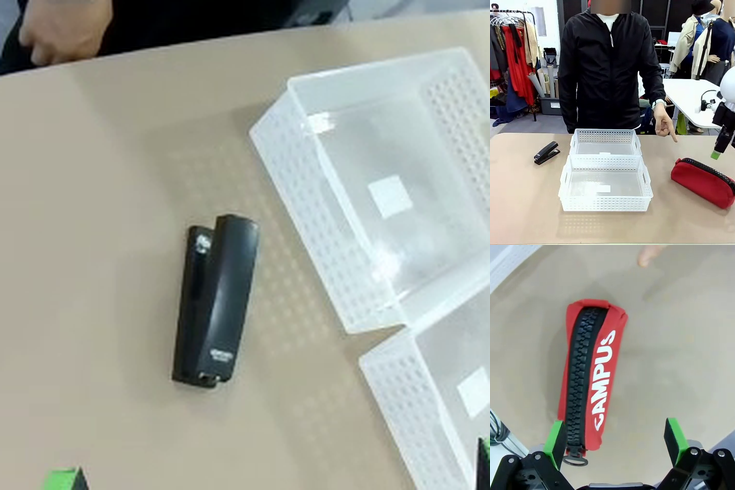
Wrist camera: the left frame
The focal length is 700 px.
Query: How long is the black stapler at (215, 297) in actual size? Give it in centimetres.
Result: It's about 11.6 centimetres long.
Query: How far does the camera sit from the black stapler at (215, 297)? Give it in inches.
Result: Roughly 18.2 inches from the viewpoint.
